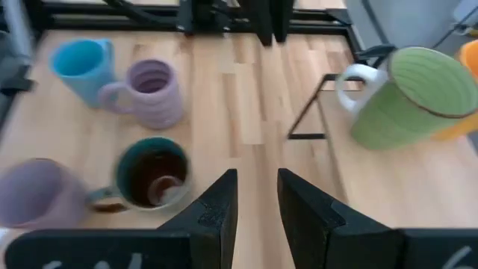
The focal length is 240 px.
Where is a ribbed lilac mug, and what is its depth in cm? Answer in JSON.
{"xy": [150, 85], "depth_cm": 42.6}
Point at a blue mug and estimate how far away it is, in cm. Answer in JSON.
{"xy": [82, 64], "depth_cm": 44.2}
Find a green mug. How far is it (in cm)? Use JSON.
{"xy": [420, 94], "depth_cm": 26.5}
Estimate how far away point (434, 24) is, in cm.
208.8
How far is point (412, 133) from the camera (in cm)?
24.9
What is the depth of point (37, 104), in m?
0.461
